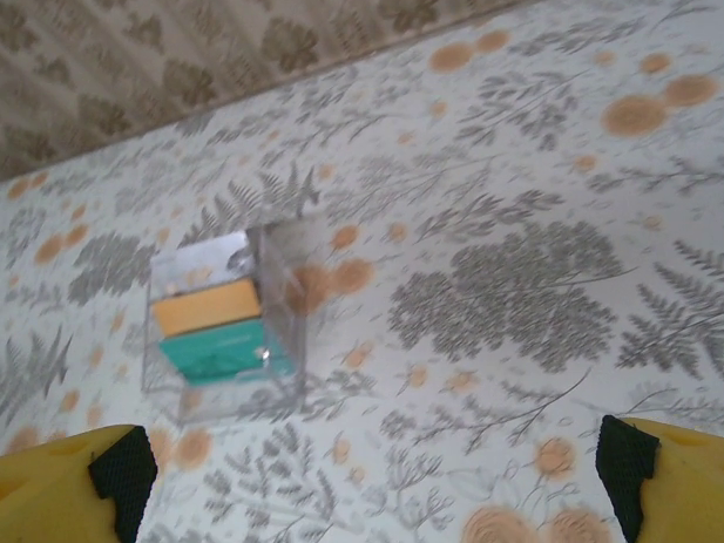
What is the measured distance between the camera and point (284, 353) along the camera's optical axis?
31.7 cm

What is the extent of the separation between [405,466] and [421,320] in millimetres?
95

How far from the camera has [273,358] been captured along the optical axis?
1.047 feet

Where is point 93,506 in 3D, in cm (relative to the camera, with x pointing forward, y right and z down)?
(7.7, -4.5, 3.9)

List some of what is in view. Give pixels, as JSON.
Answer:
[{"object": "small clear box", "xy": [227, 327]}]

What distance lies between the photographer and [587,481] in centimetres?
23.9

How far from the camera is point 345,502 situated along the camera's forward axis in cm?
28.0

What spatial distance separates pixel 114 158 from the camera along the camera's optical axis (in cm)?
58.7

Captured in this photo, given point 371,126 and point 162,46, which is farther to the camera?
point 162,46

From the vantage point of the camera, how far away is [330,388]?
0.320 metres

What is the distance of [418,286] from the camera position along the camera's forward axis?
13.10 inches

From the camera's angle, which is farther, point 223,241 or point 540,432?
point 223,241

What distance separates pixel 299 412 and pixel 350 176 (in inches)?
8.17

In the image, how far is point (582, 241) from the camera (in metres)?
0.302

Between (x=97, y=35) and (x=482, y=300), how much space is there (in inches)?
20.18

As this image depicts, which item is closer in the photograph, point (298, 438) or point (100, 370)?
point (298, 438)

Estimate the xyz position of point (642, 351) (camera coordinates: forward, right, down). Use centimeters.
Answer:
(25.8, 16.0, 4.6)

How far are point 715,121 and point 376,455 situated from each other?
0.320m
